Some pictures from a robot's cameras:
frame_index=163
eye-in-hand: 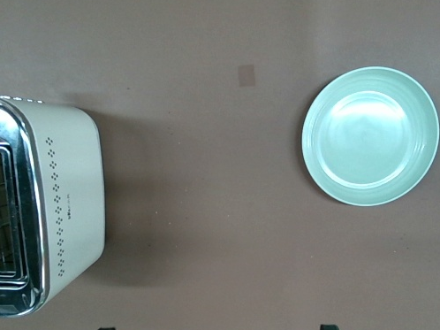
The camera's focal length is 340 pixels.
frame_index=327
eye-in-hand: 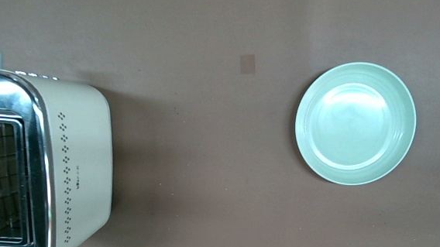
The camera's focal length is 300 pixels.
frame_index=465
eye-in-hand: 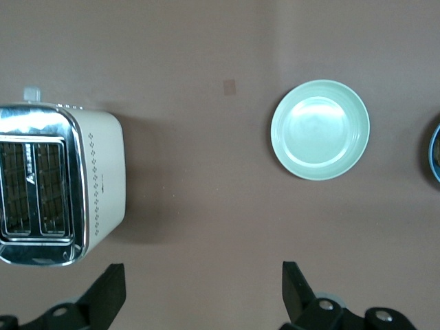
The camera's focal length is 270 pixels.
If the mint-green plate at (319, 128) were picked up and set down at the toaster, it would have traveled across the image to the left.
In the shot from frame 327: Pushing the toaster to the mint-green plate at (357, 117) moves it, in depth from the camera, farther
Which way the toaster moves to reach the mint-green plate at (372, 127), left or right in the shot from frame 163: right.
